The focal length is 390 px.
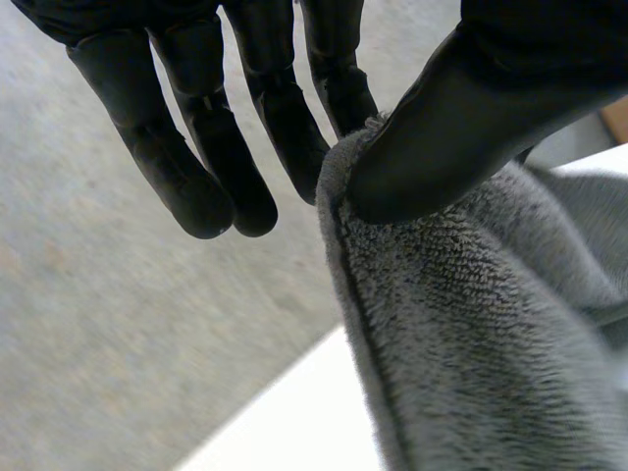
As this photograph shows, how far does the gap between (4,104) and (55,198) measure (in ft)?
0.581

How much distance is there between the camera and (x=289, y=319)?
0.767 metres

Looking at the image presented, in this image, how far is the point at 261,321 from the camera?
2.448 feet

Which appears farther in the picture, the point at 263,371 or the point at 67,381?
the point at 263,371

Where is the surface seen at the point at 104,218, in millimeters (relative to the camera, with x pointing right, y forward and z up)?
(-370, 672, 36)

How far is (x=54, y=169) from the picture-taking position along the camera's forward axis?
0.655 meters

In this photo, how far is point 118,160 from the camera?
0.694m

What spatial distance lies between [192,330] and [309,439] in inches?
12.67

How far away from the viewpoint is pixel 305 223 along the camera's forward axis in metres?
0.810

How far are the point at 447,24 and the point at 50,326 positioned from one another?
1163 mm

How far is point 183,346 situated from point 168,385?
6.8cm

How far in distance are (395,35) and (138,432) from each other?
1.038 m

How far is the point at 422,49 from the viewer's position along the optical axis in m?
1.003

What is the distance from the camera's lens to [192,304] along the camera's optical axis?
0.705 meters

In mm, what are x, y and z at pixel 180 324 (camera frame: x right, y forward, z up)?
(-243, 692, -154)

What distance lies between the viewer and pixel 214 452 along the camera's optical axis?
61.2 cm

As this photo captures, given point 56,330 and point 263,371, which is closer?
point 56,330

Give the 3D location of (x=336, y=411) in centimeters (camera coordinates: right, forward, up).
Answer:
(2.7, 49.3, -22.2)

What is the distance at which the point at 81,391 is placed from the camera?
2.047 feet

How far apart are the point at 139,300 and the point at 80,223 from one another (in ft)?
0.546
